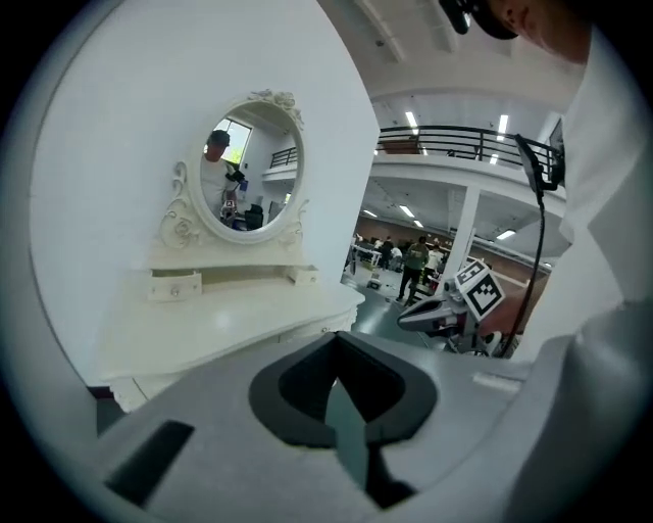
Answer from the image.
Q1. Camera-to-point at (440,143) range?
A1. approximately 2.53 m

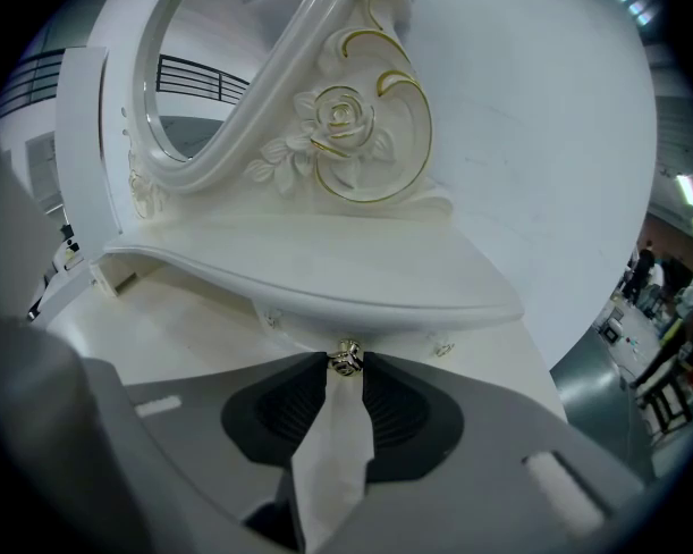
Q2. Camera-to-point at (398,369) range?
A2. approximately 0.08 m

